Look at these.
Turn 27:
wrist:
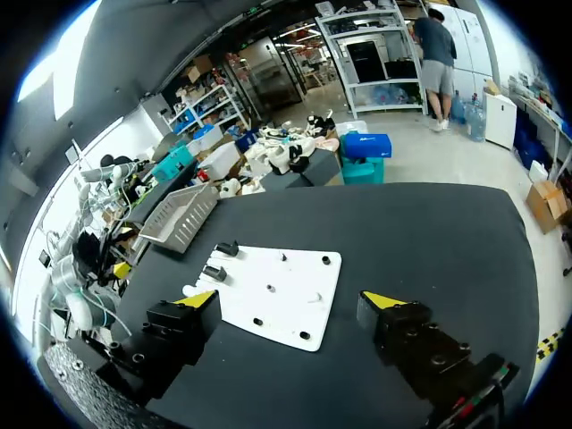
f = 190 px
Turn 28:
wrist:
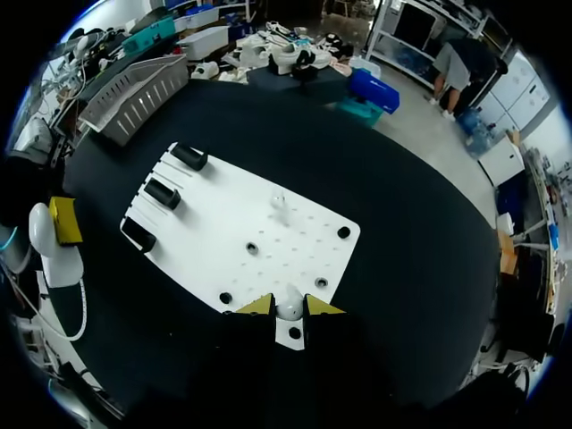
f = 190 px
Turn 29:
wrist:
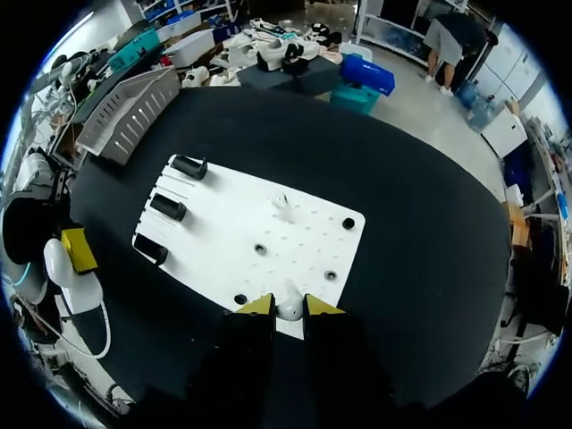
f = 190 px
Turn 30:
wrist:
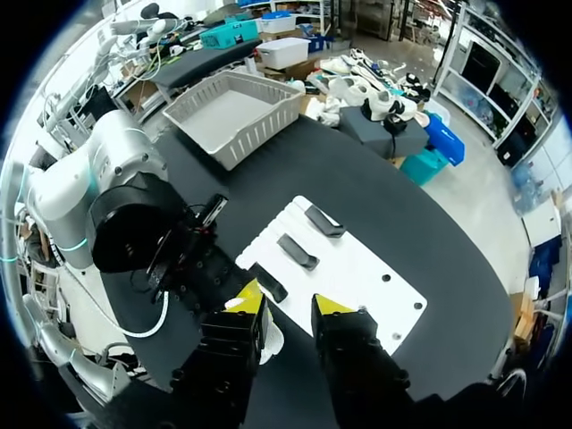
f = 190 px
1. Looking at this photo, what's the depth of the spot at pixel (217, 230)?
0.323m
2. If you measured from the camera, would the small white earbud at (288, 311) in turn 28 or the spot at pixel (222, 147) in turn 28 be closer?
the small white earbud at (288, 311) in turn 28
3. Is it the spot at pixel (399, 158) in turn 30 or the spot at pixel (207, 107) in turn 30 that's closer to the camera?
the spot at pixel (207, 107) in turn 30
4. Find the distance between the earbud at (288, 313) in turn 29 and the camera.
0.110m
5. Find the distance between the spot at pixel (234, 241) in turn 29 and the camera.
0.210m
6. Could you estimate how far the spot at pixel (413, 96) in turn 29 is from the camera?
1.263m
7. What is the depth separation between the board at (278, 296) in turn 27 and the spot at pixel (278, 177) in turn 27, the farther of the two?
0.538m
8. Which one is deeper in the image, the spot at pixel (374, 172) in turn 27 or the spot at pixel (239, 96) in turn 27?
the spot at pixel (239, 96) in turn 27
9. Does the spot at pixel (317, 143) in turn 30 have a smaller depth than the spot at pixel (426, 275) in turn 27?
no
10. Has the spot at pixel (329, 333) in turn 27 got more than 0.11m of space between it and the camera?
yes
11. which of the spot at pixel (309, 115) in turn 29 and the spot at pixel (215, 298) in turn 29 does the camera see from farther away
the spot at pixel (309, 115) in turn 29
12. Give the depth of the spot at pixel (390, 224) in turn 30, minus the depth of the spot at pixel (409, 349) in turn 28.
0.122m
